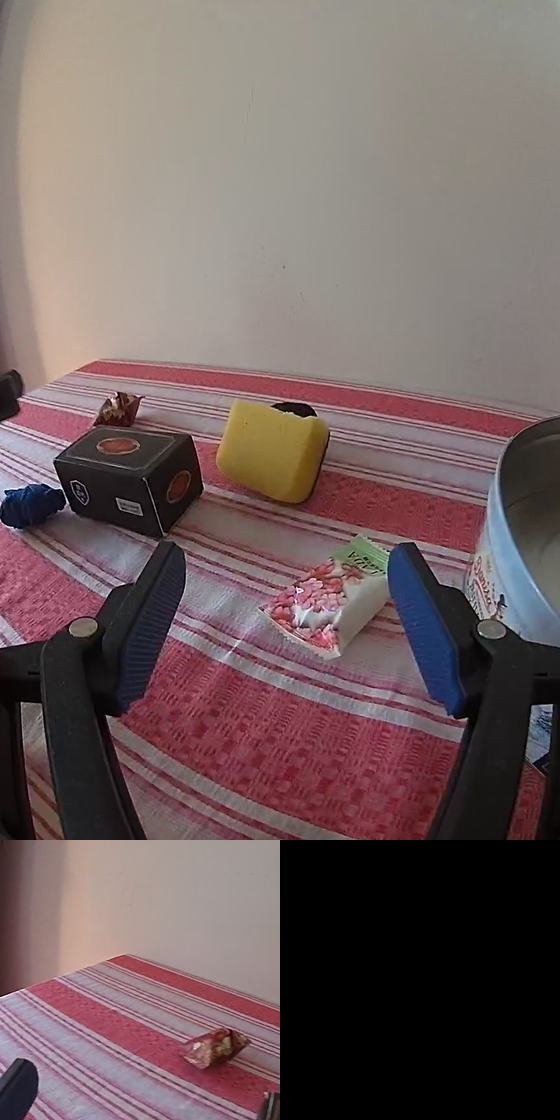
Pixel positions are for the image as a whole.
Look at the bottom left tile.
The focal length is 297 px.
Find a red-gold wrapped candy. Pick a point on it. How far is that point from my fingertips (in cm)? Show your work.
Where the fingertips would meet: at (160, 1060), depth ~ 13.1 cm
Red-gold wrapped candy: at (215, 1048), depth ~ 26.5 cm
Ahead = object depth - fingertip depth = 26.5 - 13.1 = 13.4 cm
Right of the fingertips ~ 5.1 cm
Down from the fingertips ~ 2.5 cm
Total distance = sqrt(ahead**2 + right**2 + down**2) = sqrt(13.4**2 + 5.1**2 + 2.5**2) = 14.6 cm
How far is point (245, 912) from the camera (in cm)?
46.0
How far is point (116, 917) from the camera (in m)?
0.593
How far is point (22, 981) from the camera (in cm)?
83.6
